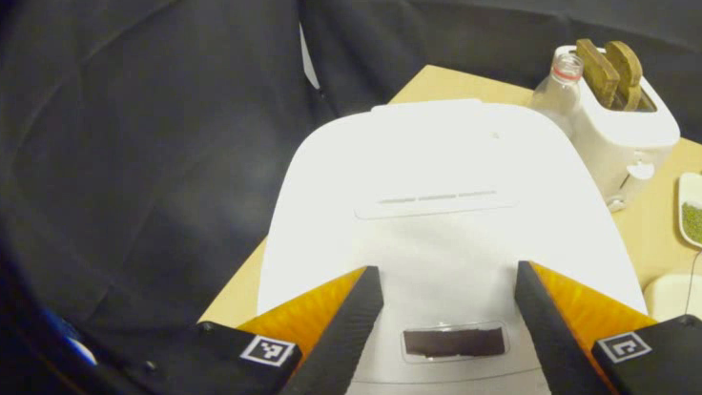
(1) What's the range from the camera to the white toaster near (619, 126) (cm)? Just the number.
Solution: 21.6
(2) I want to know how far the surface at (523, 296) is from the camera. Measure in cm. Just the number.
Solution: 13.1
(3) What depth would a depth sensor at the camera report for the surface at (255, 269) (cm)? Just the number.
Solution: 42.8
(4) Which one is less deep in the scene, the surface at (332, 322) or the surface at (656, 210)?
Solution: surface at (332, 322)
